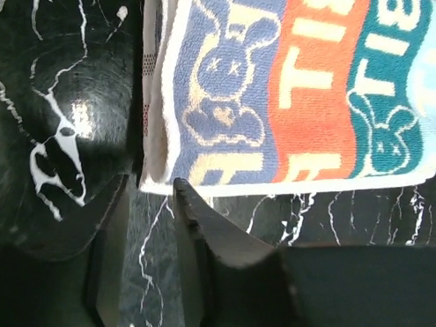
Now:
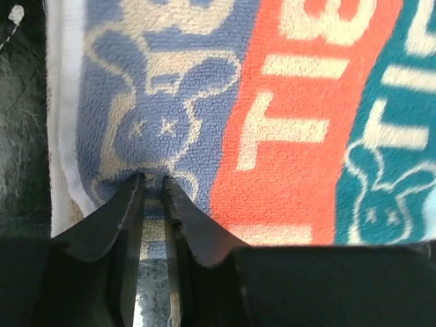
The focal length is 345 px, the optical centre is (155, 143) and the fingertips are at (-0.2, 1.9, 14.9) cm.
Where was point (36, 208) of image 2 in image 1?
[127, 163]
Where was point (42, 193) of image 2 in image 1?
[132, 151]
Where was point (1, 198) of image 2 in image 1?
[101, 155]
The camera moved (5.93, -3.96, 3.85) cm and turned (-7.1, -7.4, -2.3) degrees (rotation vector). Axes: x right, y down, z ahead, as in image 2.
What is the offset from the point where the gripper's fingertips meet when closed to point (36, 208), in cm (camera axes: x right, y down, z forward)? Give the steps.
In image 1: (127, 163)
Lens distortion: small
Corrected for the turn = (127, 163) rotated by (7.1, 7.4, 2.3) degrees = (172, 120)
Parallax in x = 172 - 36 = 136 px
Pixels from centre = 172 - 155 = 17 px
Depth = (focal length * move right - pixels from centre * move ahead) / parallax = (345 * 5.93 - 17 * 3.85) / 136 = (2045.85 - 65.45) / 136 = 1980.4 / 136 = 14.6 cm
Right of the camera = (x - centre x) * depth / focal length = (36 - 155) * 14.6 / 345 = -5.0 cm
Down from the camera = (y - centre y) * depth / focal length = (208 - 143) * 14.6 / 345 = 2.8 cm
From the fingertips = (right, down, depth) - fingertips = (-5.0, 2.8, 14.6) - (-0.2, 1.9, 14.9) = (-4.8, 0.9, -0.3) cm
Between the fingers? maybe
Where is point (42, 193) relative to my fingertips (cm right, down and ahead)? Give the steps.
In image 1: (132, 151)
Lens distortion: small
Corrected for the turn = (132, 151) rotated by (7.1, 7.4, 2.3) degrees = (177, 108)
Parallax in x = 177 - 42 = 135 px
Pixels from centre = 177 - 155 = 22 px
Depth = (focal length * move right - pixels from centre * move ahead) / parallax = (345 * 5.93 - 22 * 3.85) / 135 = (2045.85 - 84.7) / 135 = 1961.15 / 135 = 14.5 cm
Right of the camera = (x - centre x) * depth / focal length = (42 - 155) * 14.5 / 345 = -4.7 cm
Down from the camera = (y - centre y) * depth / focal length = (193 - 143) * 14.5 / 345 = 2.1 cm
From the fingertips = (right, down, depth) - fingertips = (-4.7, 2.1, 14.5) - (-0.2, 1.9, 14.9) = (-4.5, 0.2, -0.4) cm
Between the fingers? maybe
